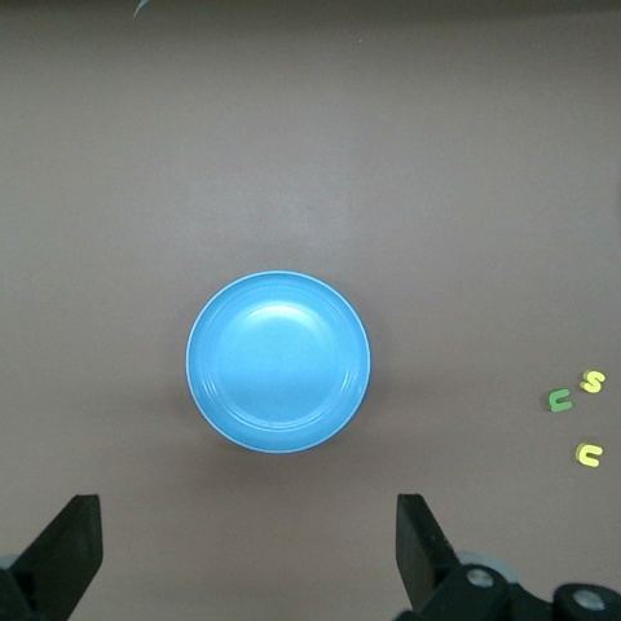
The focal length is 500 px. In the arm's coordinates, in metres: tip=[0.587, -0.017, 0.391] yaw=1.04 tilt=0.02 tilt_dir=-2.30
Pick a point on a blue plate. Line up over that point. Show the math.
Blue plate: at (276, 349)
Where the gripper would land: (279, 342)
Error right in the image ~ -0.004 m
Error up in the image ~ -0.008 m
Image right, in the arm's axes = (cos(yaw), sin(yaw)) = (cos(1.04), sin(1.04)) = (0.506, 0.862)
Image up, in the arm's axes = (-sin(yaw), cos(yaw)) = (-0.862, 0.506)
Move = error right * image right + error up * image up = -0.004 * (0.506, 0.862) + (-0.008) * (-0.862, 0.506) = (0.005, -0.007) m
Target = tip + move = (0.587, -0.017) + (0.005, -0.007) = (0.592, -0.024) m
Distance to move = sqrt(0.005**2 + (-0.007)**2) = 0.009 m
Lined up already (within 0.02 m)? 0.009 < 0.02, so yes
